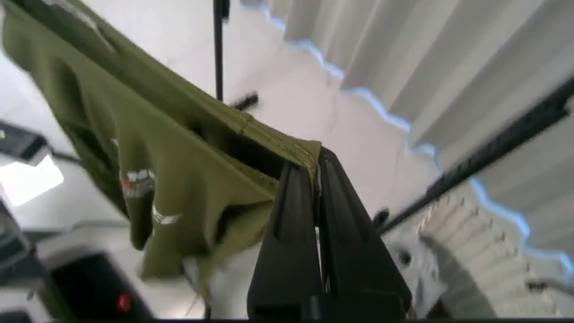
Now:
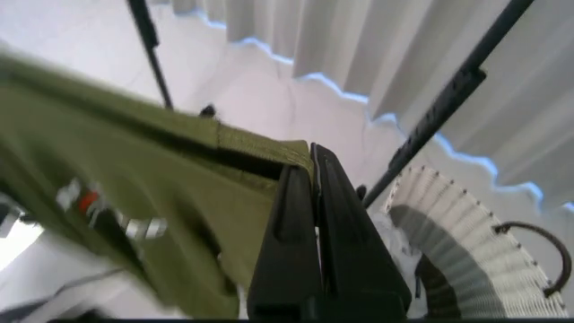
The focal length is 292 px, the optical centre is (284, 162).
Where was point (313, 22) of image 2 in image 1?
[375, 38]
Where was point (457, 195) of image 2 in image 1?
[493, 239]
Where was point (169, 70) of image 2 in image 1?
[223, 53]
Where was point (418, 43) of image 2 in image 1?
[479, 80]
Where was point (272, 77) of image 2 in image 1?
[320, 83]
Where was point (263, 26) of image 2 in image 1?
[321, 32]
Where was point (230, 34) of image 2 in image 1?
[287, 34]
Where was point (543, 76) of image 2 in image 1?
out of view
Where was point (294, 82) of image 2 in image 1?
[340, 94]
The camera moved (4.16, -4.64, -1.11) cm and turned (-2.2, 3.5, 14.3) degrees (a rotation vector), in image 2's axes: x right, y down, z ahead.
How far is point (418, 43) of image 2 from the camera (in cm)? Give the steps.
In image 1: (479, 80)
Lens distortion: small
With the camera's turn undone = (479, 80) rotated by (2.2, -3.5, -14.3) degrees = (430, 28)
Disparity in y = 28 − 43 = -15 px
Pixels from centre = 28 − 162 = -134 px
Depth = (focal length × move down − pixels from centre × move ahead) ÷ disparity = (292 × (-4.64) − (-134) × (-1.11)) ÷ (-15) = (-1354.88 − 148.74) ÷ (-15) = -1503.62 ÷ (-15) = 100.2 cm
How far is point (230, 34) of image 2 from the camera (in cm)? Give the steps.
In image 1: (287, 34)
Lens distortion: small
With the camera's turn undone = (287, 34) rotated by (2.2, -3.5, -14.3) degrees = (235, 25)
Disparity in y = 25 − 34 = -9 px, too small to triangulate
Estimated depth ≈ 148.2 cm
